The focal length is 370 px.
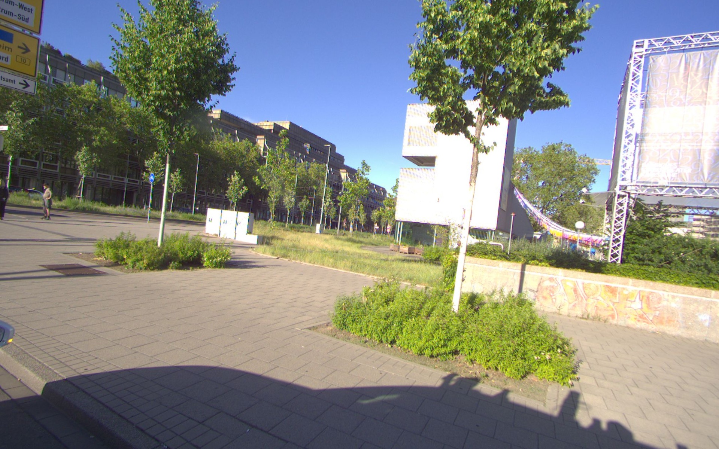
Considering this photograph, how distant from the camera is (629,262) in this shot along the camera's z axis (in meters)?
14.0

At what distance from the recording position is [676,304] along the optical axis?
6.99 meters

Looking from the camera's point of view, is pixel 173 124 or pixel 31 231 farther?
pixel 31 231

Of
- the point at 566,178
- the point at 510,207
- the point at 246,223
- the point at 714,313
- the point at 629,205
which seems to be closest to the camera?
the point at 714,313

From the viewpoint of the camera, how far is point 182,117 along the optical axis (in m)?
8.90

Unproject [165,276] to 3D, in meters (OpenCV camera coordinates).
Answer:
(-3.77, 0.79, 7.13)

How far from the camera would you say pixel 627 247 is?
1405 centimetres

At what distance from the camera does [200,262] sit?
8947 mm

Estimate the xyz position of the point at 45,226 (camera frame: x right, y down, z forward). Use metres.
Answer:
(-12.46, -0.30, 14.61)

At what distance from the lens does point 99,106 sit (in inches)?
2019

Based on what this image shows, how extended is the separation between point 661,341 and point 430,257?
17409mm

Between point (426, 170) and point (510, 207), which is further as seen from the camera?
point (510, 207)

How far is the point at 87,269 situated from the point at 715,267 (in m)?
17.1

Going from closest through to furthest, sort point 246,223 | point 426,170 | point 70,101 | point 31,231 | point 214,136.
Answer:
point 214,136 < point 31,231 < point 246,223 < point 426,170 < point 70,101

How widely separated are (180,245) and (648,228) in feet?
52.5

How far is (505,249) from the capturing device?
1461 centimetres

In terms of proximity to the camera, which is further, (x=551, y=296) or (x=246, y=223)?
(x=246, y=223)

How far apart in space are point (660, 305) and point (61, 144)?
237 ft

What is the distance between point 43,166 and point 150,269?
64.0 m

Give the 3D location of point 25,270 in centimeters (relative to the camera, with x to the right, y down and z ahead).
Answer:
(-584, 60, 643)

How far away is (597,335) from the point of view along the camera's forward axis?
6353 millimetres

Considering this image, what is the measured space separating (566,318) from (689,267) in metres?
7.89

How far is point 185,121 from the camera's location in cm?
896
